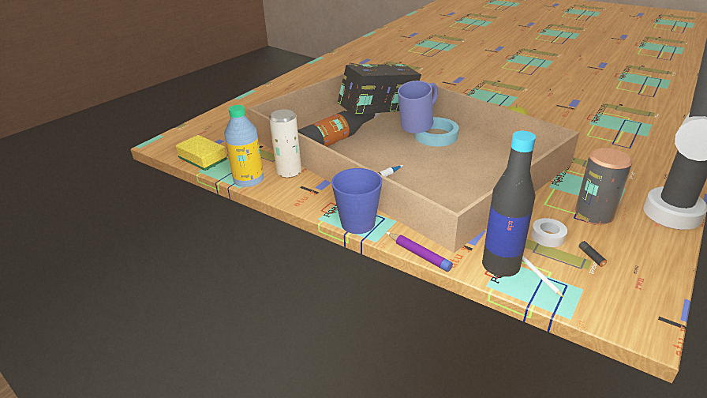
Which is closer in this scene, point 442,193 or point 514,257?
point 514,257

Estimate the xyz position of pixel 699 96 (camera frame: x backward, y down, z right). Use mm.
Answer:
(-778, -157, 533)

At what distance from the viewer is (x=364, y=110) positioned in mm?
1154

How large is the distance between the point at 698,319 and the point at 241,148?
1884mm

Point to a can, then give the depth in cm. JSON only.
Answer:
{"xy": [603, 185], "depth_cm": 84.5}

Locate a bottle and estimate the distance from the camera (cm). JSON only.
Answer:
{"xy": [510, 210], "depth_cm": 72.0}

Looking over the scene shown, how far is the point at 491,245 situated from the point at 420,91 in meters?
0.493

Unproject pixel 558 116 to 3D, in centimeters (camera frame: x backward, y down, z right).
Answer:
(-125.1, -20.4, 50.7)

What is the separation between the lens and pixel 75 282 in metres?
2.195

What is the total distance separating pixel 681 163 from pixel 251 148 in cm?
75.8

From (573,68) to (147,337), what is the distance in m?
1.762

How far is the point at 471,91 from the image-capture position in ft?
4.584

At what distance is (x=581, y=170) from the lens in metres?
1.040

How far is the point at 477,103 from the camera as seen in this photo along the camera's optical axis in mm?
1167

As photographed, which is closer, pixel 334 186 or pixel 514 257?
pixel 514 257

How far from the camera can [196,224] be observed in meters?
2.514

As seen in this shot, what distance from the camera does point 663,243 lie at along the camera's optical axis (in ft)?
2.771

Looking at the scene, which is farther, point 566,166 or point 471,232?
point 566,166

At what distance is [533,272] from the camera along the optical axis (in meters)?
0.796
